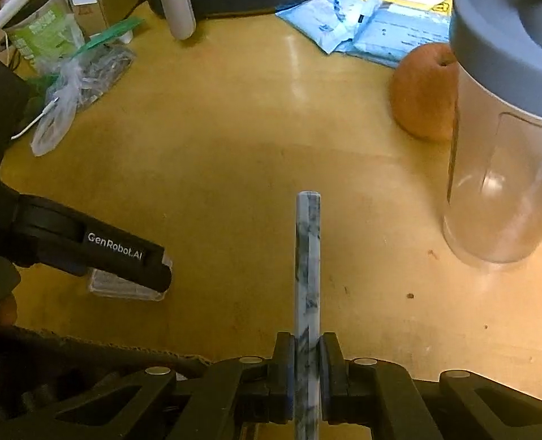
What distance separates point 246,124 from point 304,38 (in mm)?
140

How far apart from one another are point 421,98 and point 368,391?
0.829 feet

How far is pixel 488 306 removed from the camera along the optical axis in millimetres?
244

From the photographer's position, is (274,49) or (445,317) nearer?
(445,317)

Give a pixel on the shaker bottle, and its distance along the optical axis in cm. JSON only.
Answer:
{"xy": [531, 103], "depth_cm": 12.9}

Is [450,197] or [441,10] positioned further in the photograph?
[441,10]

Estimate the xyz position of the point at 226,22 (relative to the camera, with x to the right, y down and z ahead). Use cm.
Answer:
(-5.9, -24.7, 49.0)

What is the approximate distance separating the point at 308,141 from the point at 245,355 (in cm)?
18.2

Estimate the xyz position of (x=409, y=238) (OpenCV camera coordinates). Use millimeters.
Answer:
(96, 13, 283)

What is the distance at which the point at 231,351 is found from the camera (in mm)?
269

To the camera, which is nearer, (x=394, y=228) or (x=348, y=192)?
(x=394, y=228)

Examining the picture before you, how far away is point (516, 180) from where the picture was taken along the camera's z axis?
175 mm

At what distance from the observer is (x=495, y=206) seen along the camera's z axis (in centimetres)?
20.1

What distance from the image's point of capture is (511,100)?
0.445 ft

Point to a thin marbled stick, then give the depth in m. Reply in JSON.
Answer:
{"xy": [308, 267], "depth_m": 0.122}

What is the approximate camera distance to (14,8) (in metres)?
0.431

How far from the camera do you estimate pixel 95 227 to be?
0.203 metres

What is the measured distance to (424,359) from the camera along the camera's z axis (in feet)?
0.776

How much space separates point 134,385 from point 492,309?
23.4 centimetres
